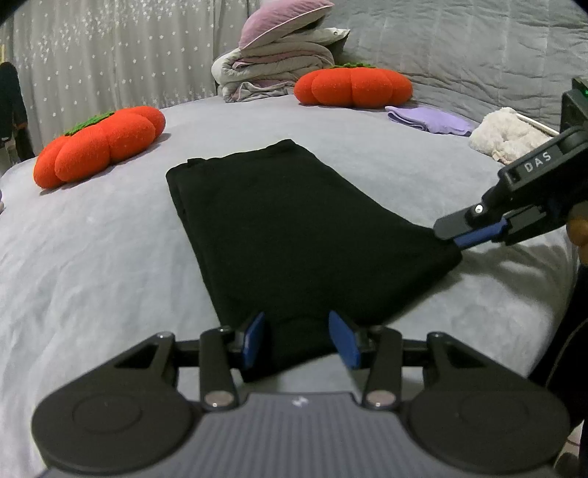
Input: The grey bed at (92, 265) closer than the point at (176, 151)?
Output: Yes
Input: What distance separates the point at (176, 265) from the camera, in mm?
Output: 214 mm
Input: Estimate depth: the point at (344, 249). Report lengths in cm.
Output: 20.7 cm
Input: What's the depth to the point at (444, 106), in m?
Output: 0.698 m
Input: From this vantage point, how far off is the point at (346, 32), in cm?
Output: 100.6 cm
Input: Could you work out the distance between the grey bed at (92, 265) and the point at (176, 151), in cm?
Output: 35.0 cm
